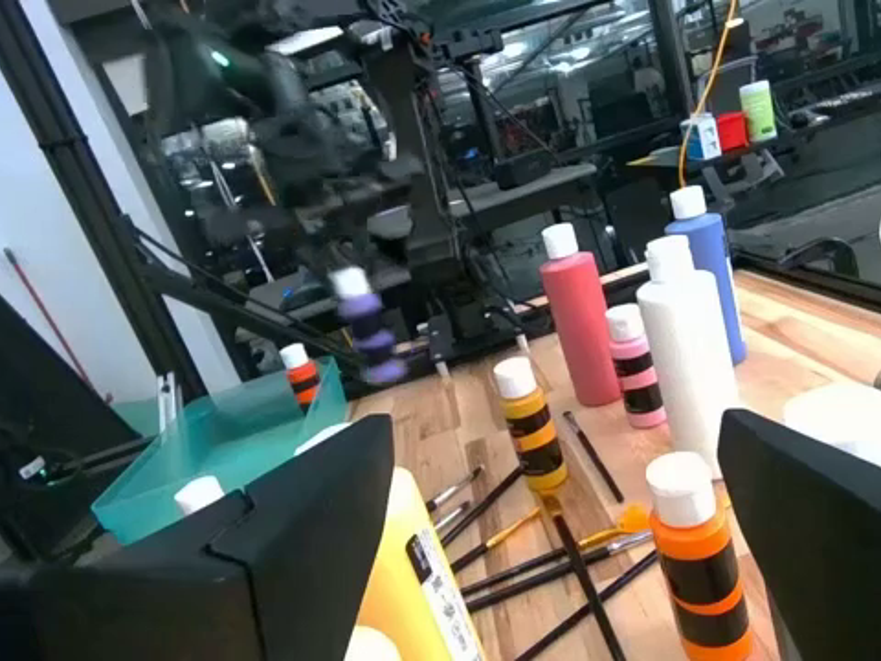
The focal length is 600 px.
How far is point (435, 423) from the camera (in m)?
0.620
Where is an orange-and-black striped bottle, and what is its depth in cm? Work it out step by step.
Pixel: (689, 516)
Edge pixels: (661, 567), (732, 549)
Size in pixels = √((732 − 661)² + (567 − 549)²) = 73 px
True size ≈ 3.2 cm
Distance from the camera = focal length × true size / size in pixels = 600 × 3.2 / 73 = 26.3 cm
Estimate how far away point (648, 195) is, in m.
3.448
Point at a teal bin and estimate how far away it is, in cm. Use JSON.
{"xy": [239, 430], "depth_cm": 74.0}
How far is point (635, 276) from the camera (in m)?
0.853
